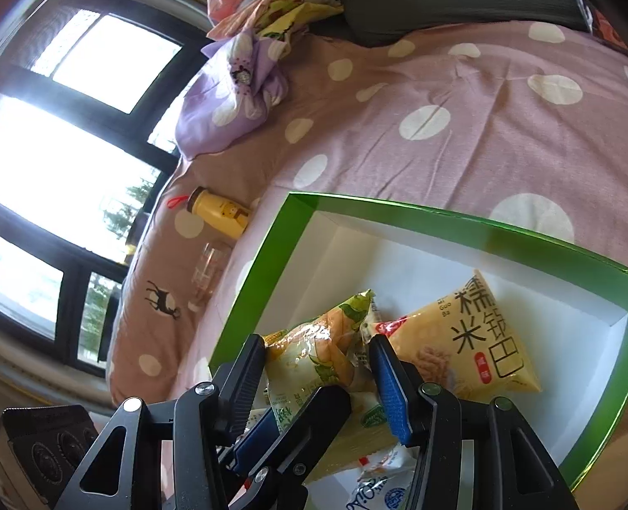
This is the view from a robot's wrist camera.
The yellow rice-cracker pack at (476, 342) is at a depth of 10.6 cm.
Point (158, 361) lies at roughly 55.7 cm from the camera.
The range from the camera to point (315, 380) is 9.9 cm.
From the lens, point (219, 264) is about 51.5 cm away.
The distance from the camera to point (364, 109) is 36.8 cm.
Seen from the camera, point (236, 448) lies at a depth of 9.9 cm.
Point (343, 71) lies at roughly 48.4 cm from the camera.
